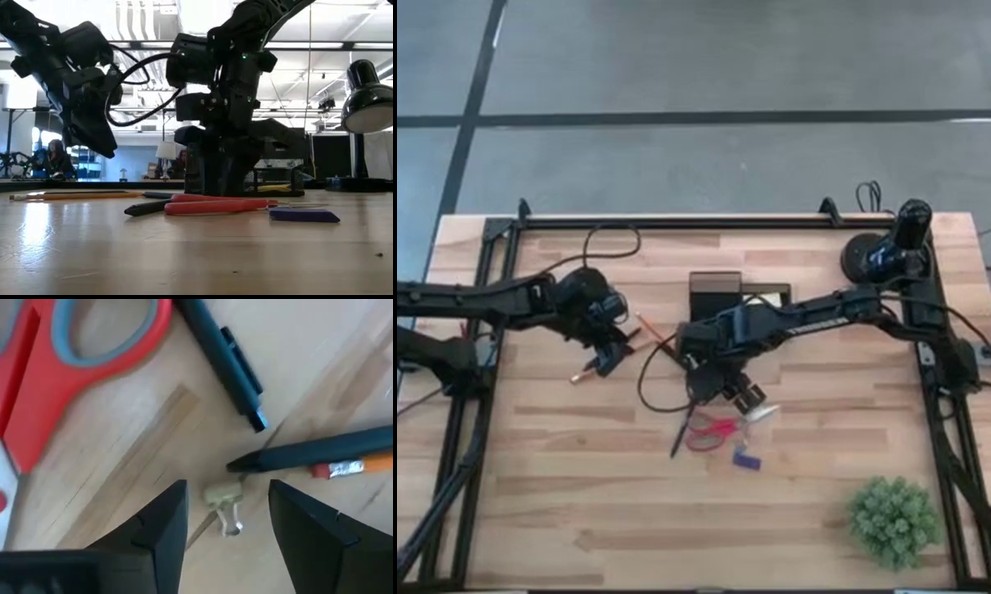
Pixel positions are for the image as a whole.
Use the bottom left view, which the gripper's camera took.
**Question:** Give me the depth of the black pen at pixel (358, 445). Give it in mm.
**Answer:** ~107 millimeters

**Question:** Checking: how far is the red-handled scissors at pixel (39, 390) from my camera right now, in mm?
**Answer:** ~97 millimeters

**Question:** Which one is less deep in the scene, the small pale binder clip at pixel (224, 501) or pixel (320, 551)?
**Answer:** pixel (320, 551)

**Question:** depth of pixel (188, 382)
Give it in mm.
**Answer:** ~108 millimeters

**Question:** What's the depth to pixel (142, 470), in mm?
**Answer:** ~111 millimeters

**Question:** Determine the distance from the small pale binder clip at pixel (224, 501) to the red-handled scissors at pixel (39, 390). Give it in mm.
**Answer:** ~81 millimeters

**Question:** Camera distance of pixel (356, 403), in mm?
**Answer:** ~111 millimeters

